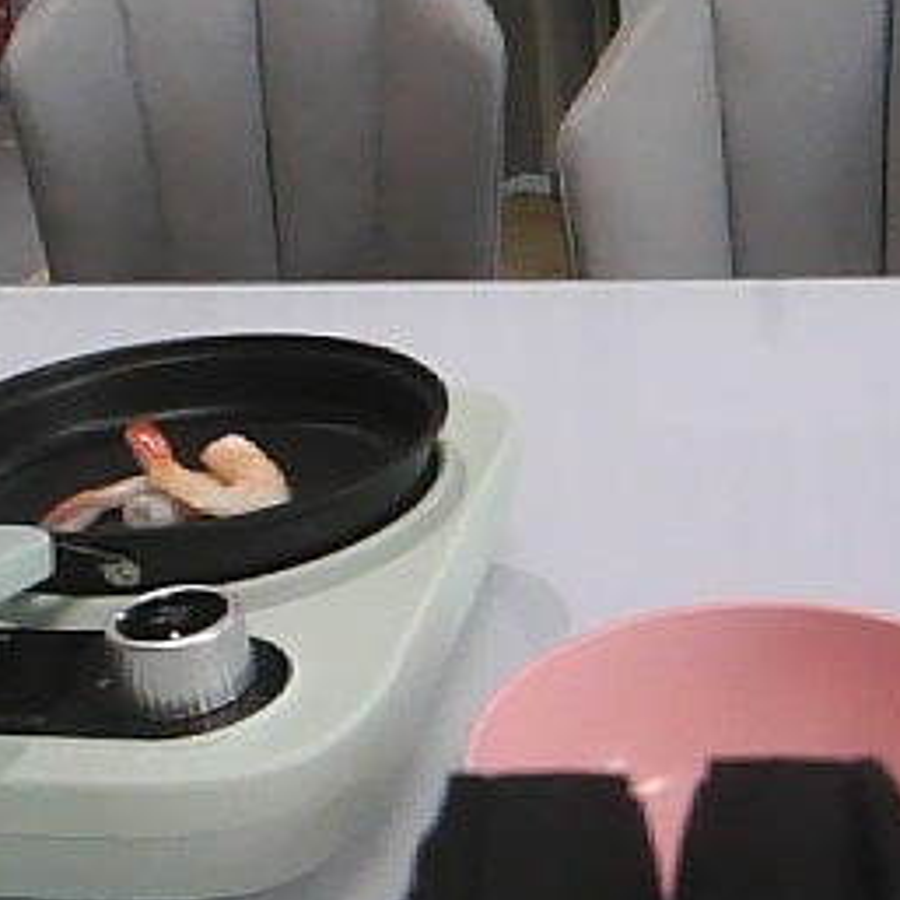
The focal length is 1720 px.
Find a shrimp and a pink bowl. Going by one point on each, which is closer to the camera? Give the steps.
Shrimp: at (243, 481), depth ≈ 51.3 cm
Pink bowl: at (656, 695), depth ≈ 45.0 cm
Depths: 45.0 < 51.3
Closer: pink bowl
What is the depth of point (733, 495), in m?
0.660
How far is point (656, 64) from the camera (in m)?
1.313
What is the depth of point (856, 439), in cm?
70.6
